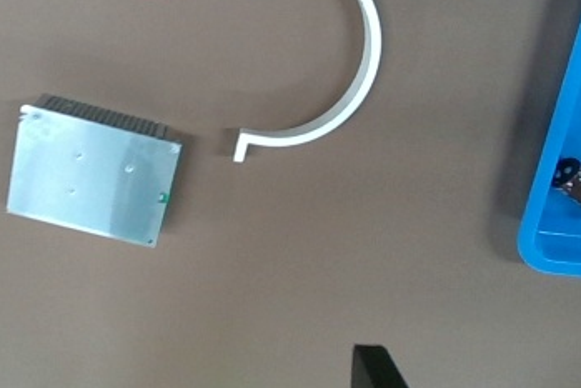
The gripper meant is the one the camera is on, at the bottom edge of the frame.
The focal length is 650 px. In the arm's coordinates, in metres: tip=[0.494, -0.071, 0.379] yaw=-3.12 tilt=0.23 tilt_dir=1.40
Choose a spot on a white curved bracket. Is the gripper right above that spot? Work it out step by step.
White curved bracket: at (342, 110)
Going straight down, the gripper lands at: (209, 64)
Offset right in the picture ≈ 0.106 m
Offset up in the picture ≈ -0.034 m
Picture right, in the arm's axes = (cos(yaw), sin(yaw)) = (cos(-3.12), sin(-3.12)) = (-1.000, -0.022)
Picture up, in the arm's axes = (-sin(yaw), cos(yaw)) = (0.022, -1.000)
Move = offset right × picture right + offset up × picture up = 0.106 × (-1.000, -0.022) + (-0.034) × (0.022, -1.000) = (-0.107, 0.032) m
Target = tip + move = (0.494, -0.071) + (-0.107, 0.032) = (0.387, -0.039) m
Distance to move = √((-0.107)² + 0.032²) = 0.112 m
Lined up (within 0.02 m)? 0.112 ≥ 0.02, so no
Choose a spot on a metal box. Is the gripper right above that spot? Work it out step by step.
Metal box: at (94, 169)
Going straight down, the gripper lands at: (209, 64)
Offset right in the picture ≈ -0.094 m
Offset up in the picture ≈ -0.078 m
Picture right, in the arm's axes = (cos(yaw), sin(yaw)) = (cos(-3.12), sin(-3.12)) = (-1.000, -0.022)
Picture up, in the arm's axes = (-sin(yaw), cos(yaw)) = (0.022, -1.000)
Move = offset right × picture right + offset up × picture up = -0.094 × (-1.000, -0.022) + (-0.078) × (0.022, -1.000) = (0.092, 0.080) m
Target = tip + move = (0.494, -0.071) + (0.092, 0.080) = (0.586, 0.009) m
Distance to move = √(0.092² + 0.080²) = 0.122 m
Lined up (within 0.02 m)? 0.122 ≥ 0.02, so no
